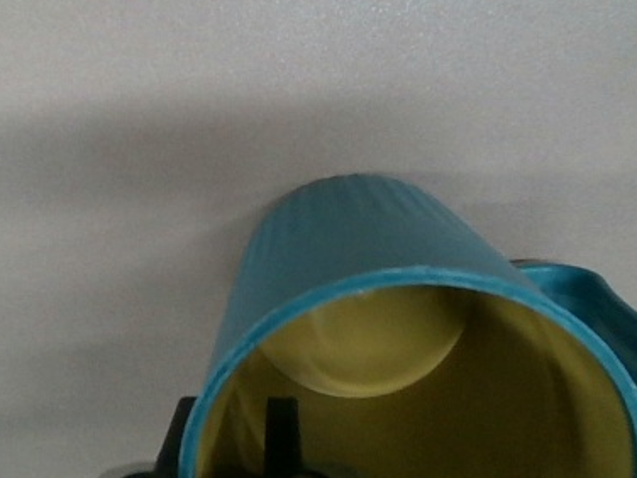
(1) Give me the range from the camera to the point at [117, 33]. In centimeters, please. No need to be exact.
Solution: 18 centimeters
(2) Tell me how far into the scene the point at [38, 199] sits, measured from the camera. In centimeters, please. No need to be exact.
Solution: 19 centimeters
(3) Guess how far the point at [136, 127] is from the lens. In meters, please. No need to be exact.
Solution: 0.19 meters
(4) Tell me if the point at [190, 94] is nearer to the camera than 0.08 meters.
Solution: no
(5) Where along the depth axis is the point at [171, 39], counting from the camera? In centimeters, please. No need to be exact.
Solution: 18 centimeters
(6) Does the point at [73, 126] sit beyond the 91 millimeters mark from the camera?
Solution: yes
